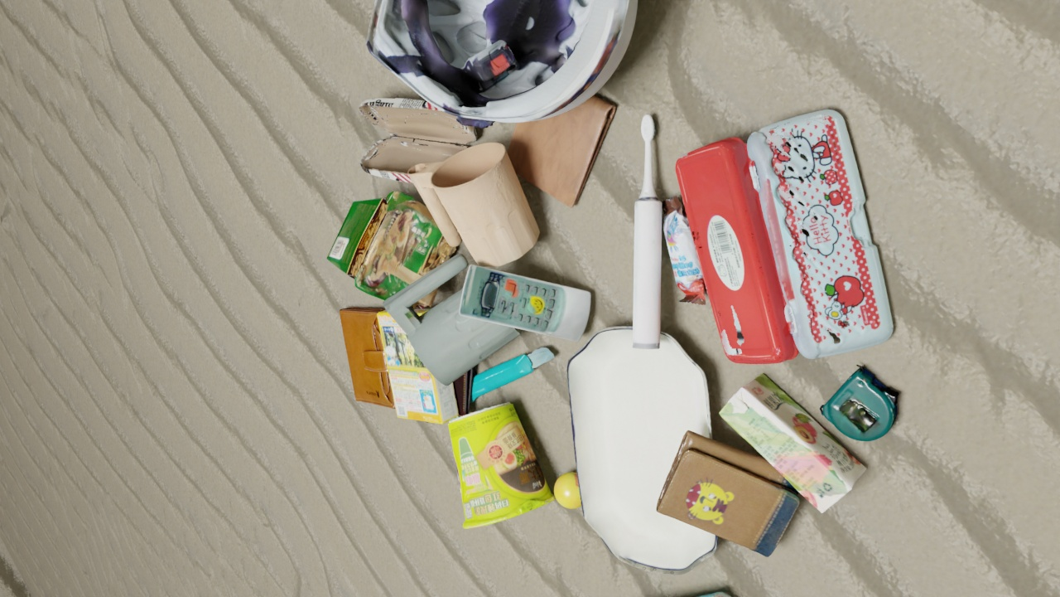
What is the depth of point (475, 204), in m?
0.763
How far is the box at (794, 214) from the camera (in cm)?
65.0
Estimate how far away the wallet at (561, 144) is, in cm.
78.3
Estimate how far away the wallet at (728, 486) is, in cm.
71.4
